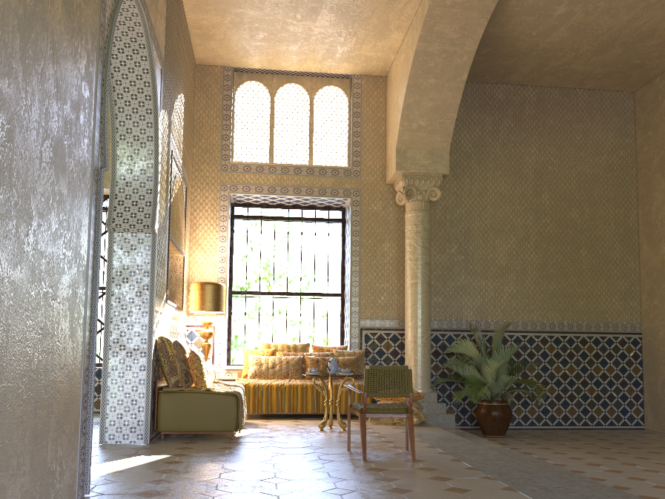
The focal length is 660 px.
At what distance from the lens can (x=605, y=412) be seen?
1538cm

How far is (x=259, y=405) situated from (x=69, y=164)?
28.5 feet

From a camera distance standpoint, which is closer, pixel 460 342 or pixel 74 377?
pixel 74 377

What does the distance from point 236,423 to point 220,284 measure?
14.5ft

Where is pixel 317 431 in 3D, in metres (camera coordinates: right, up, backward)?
(-0.26, -3.16, -11.26)

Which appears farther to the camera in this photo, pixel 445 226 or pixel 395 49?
pixel 445 226

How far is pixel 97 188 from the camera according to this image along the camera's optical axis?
6365 millimetres

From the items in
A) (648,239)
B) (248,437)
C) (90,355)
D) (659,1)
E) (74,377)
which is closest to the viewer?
(74,377)

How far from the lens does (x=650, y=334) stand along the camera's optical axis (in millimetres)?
15432

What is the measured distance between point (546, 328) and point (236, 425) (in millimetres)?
8677

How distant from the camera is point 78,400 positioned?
5.75 m

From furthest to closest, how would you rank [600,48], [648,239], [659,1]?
[648,239] > [600,48] > [659,1]

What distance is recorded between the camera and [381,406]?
28.8ft

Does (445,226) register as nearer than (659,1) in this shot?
No

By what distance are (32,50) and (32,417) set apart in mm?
2534

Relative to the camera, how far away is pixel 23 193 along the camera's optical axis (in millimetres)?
4395

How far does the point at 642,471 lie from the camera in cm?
975

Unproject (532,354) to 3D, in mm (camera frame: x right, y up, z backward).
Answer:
(4742, -2476, -15394)

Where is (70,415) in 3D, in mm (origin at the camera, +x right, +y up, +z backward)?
(-2227, -1409, -5499)

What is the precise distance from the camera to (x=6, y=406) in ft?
13.4

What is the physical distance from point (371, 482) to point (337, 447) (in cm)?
260

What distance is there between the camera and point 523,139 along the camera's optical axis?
1619cm

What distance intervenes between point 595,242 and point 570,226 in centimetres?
73
